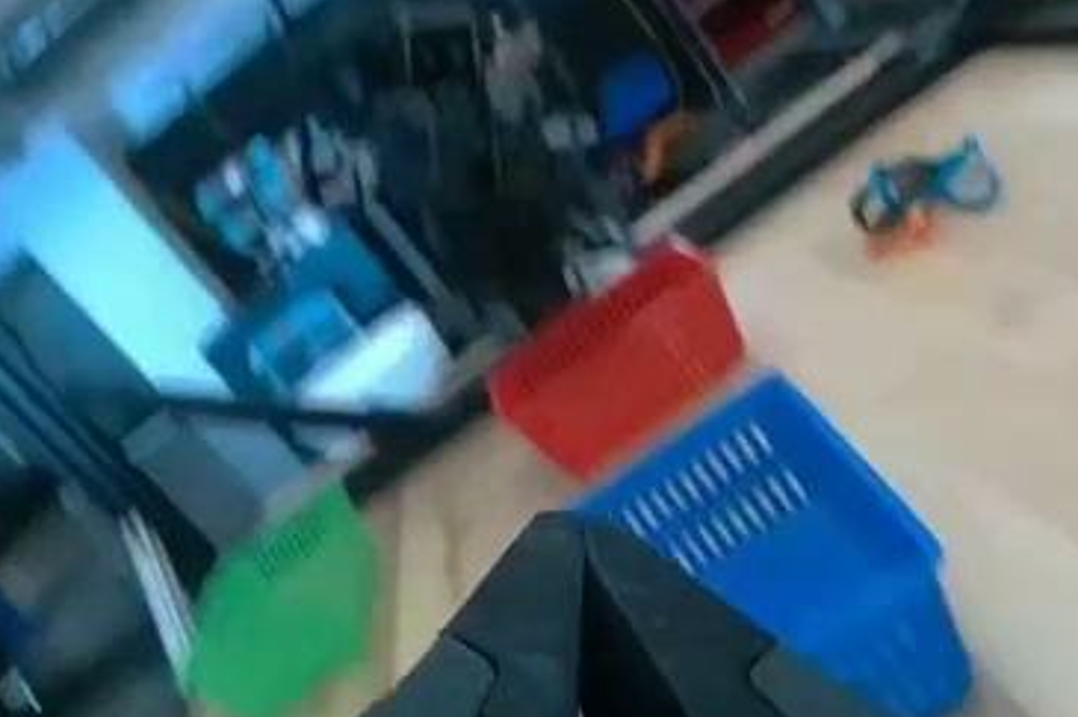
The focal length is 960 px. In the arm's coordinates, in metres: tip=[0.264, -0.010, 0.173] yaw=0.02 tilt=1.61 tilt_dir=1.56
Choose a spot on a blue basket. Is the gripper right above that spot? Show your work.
Blue basket: at (757, 500)
Spot straight below the gripper: below the image
Gap right in the image ≈ 0.002 m
Gap up in the image ≈ 0.265 m
Image right, in the arm's axes = (cos(yaw), sin(yaw)) = (cos(0.02), sin(0.02)) = (1.000, 0.020)
Image up, in the arm's axes = (-sin(yaw), cos(yaw)) = (-0.020, 1.000)
Move = gap right · image right + gap up · image up = 0.002 · (1.000, 0.020) + 0.265 · (-0.020, 1.000) = (-0.003, 0.265) m
New position = tip + move = (0.264, -0.010) + (-0.003, 0.265) = (0.261, 0.255) m
Length of the move = √((-0.003)² + 0.265²) = 0.265 m
Lined up (within 0.02 m)? 0.265 ≥ 0.02, so no
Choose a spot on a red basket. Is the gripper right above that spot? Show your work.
Red basket: at (645, 346)
Spot straight below the gripper: below the image
Gap right in the image ≈ -0.002 m
Gap up in the image ≈ 0.415 m
Image right, in the arm's axes = (cos(yaw), sin(yaw)) = (cos(0.02), sin(0.02)) = (1.000, 0.020)
Image up, in the arm's axes = (-sin(yaw), cos(yaw)) = (-0.020, 1.000)
Move = gap right · image right + gap up · image up = -0.002 · (1.000, 0.020) + 0.415 · (-0.020, 1.000) = (-0.010, 0.415) m
New position = tip + move = (0.264, -0.010) + (-0.010, 0.415) = (0.254, 0.405) m
Length of the move = √((-0.010)² + 0.415²) = 0.415 m
Lined up (within 0.02 m)? 0.415 ≥ 0.02, so no
